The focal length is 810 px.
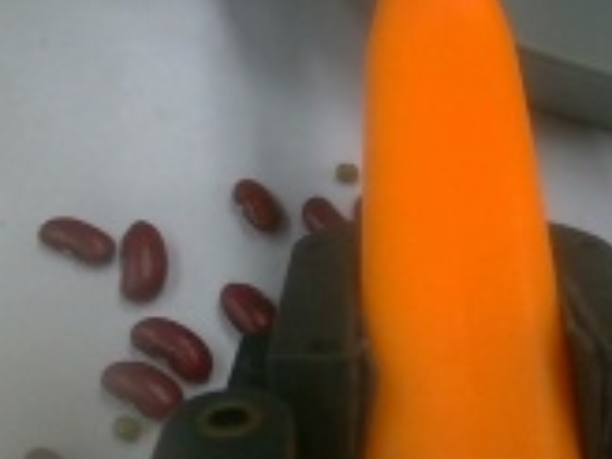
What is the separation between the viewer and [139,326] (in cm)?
15.9

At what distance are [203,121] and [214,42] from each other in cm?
2.7

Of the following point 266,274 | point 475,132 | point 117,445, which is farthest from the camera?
point 266,274

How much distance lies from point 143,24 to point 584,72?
0.111 metres

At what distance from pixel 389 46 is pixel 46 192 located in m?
0.111

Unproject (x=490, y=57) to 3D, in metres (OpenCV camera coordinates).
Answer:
(0.020, -0.019, 0.088)

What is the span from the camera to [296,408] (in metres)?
0.073

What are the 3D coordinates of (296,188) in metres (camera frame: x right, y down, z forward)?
(-0.002, -0.009, 0.183)

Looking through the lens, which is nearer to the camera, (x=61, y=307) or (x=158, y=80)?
(x=61, y=307)

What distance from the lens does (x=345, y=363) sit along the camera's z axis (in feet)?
0.231

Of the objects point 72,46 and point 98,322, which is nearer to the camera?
point 98,322

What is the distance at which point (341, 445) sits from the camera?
0.072 metres

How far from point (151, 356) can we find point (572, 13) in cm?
14.6

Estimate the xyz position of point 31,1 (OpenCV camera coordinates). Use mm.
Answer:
(-70, -59, 216)

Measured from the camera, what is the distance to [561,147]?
0.631ft

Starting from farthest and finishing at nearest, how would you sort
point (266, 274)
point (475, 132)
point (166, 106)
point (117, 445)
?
point (166, 106) → point (266, 274) → point (117, 445) → point (475, 132)

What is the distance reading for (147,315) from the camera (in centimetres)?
16.3

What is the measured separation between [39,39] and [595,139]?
0.140m

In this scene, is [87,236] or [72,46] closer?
[87,236]

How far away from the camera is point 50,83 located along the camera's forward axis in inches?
7.85

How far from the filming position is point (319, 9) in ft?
0.715

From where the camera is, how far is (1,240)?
17.3 cm

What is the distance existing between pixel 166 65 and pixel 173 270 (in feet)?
0.198
